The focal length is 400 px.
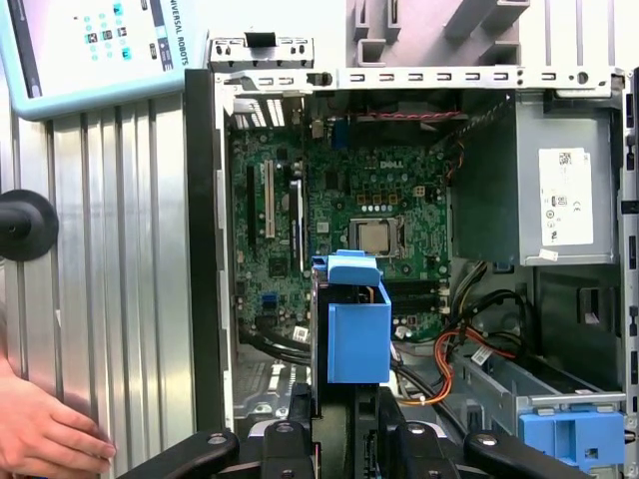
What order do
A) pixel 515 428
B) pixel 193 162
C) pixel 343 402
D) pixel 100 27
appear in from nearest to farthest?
pixel 343 402, pixel 193 162, pixel 515 428, pixel 100 27

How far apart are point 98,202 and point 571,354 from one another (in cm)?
54.4

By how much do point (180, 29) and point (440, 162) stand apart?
1.063ft

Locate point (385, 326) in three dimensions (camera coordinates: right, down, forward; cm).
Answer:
(2.0, 2.6, 12.2)

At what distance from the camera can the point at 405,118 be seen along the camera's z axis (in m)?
0.308

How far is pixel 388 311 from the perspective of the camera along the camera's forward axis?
12.2 centimetres

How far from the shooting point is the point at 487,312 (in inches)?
18.47

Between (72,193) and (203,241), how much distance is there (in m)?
0.270

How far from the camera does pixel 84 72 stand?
16.99 inches

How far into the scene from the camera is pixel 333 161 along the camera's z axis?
17.76 inches

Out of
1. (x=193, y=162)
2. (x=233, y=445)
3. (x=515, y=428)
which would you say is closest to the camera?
(x=233, y=445)

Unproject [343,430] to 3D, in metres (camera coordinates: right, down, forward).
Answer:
(0.008, 0.063, 0.132)

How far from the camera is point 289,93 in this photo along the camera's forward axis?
1.052 ft

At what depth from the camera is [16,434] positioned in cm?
42.0

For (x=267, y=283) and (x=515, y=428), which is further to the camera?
(x=267, y=283)

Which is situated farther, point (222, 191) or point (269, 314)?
point (269, 314)

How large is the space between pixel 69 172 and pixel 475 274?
484mm

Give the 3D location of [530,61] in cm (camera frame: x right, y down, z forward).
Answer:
(25.4, -22.0, 47.1)

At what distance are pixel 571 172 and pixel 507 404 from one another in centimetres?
19.8

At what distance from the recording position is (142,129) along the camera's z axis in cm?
46.1

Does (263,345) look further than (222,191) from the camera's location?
Yes

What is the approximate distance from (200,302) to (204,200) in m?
0.076

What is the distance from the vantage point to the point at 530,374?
0.378 meters
